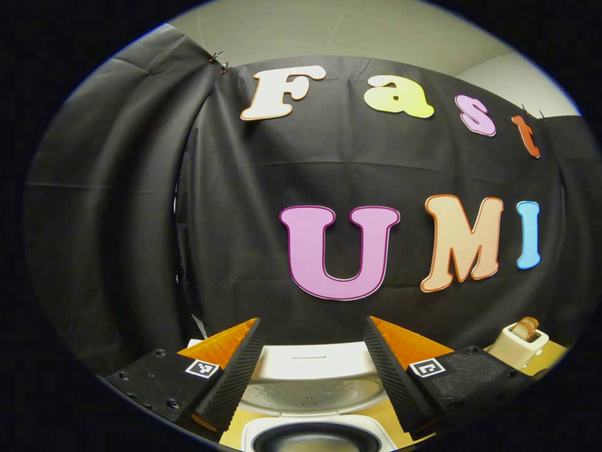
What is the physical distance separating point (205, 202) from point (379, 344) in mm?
520

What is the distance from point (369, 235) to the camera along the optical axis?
46.8 centimetres

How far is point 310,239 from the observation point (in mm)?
496

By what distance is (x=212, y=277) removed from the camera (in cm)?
48.6

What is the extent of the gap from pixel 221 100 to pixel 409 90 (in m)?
0.665

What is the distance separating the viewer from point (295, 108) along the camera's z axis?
528 millimetres

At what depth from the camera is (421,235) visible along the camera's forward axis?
44.1 cm

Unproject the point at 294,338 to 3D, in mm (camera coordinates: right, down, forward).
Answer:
(-24, 358, 485)

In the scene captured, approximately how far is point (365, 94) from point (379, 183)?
0.357 meters

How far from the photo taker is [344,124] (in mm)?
495

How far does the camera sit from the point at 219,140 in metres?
0.526

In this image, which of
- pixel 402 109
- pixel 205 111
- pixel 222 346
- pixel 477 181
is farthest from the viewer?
pixel 205 111

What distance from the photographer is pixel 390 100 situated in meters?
0.466

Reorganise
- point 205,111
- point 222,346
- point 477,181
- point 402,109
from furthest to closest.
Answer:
point 205,111 > point 402,109 > point 477,181 > point 222,346

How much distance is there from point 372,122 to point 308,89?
0.262 meters

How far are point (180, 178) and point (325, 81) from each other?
583mm

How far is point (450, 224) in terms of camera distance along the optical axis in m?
0.417

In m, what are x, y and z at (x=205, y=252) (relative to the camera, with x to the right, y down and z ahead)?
(-0.252, 0.077, 0.484)

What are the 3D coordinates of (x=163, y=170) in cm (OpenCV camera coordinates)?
(-36.0, -16.4, 41.5)

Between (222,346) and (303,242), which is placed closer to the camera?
(222,346)

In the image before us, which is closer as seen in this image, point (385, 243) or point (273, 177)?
point (385, 243)

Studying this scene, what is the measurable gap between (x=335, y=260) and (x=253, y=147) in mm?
429

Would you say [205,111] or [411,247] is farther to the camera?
[205,111]
